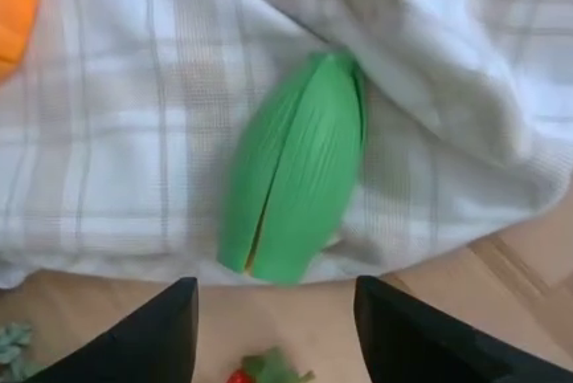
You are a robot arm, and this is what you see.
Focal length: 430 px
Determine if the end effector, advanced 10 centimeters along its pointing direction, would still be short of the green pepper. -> No
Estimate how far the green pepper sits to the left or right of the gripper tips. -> Right by 0.7 centimeters
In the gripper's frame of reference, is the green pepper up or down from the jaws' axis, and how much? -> Up by 2.2 centimeters
